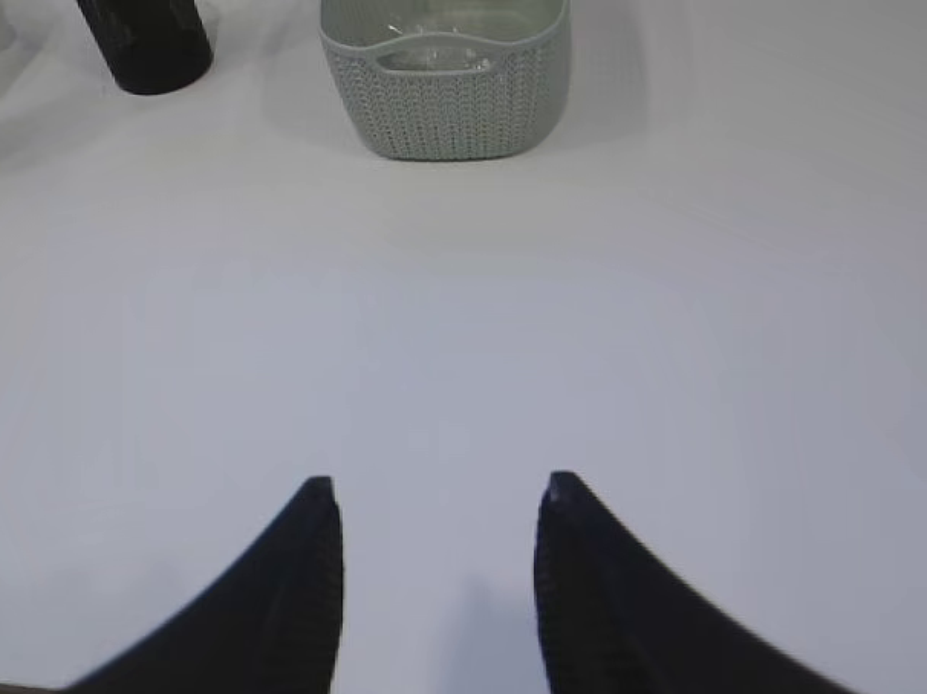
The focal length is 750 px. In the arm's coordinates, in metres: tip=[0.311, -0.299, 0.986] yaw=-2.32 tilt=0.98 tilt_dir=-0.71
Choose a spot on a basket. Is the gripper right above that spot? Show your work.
Basket: pixel (448, 90)
Where the gripper would land: (458, 684)
Offset right in the image ≈ 0.004 m
Offset up in the image ≈ 0.322 m
Image right, in the arm's axes = (cos(yaw), sin(yaw)) = (cos(-2.32), sin(-2.32)) = (-0.681, -0.732)
Image up, in the arm's axes = (-sin(yaw), cos(yaw)) = (0.732, -0.681)
Move = offset right × image right + offset up × image up = 0.004 × (-0.681, -0.732) + 0.322 × (0.732, -0.681) = (0.233, -0.222) m
Target = tip + move = (0.311, -0.299) + (0.233, -0.222) = (0.544, -0.521) m
Distance to move = √(0.233² + (-0.222)²) = 0.322 m
Lined up (within 0.02 m)? 0.322 ≥ 0.02, so no
